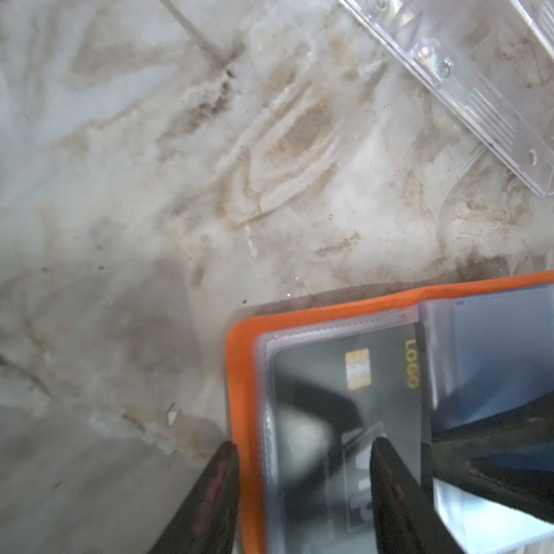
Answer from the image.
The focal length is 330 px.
- After img = np.fliplr(img), which side of the sleeved black Vip card at [318, 382] is the bluish sleeves at [503, 352] on, left or right?
- left
- Looking through the back of a transparency of this image, is the sleeved black Vip card at [318, 382] on the right or left of the bluish sleeves at [503, 352]?
- right
